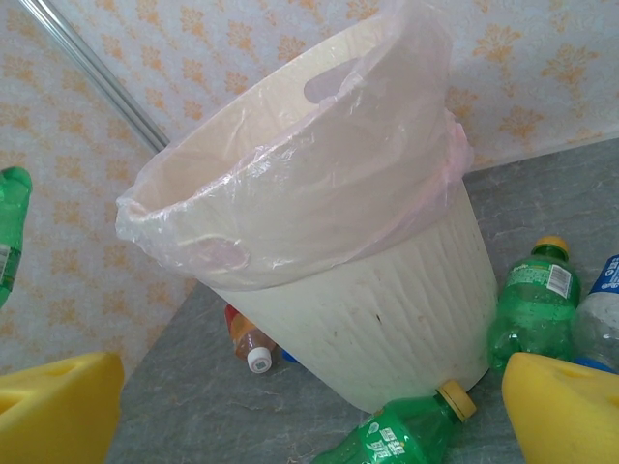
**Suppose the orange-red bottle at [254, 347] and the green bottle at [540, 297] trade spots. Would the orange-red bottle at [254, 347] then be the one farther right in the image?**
yes

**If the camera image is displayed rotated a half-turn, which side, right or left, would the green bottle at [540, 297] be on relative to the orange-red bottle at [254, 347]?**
left

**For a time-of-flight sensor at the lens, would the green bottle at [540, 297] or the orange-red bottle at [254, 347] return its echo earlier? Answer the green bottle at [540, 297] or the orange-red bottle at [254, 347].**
the green bottle

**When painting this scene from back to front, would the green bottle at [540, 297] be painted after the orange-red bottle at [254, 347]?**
yes

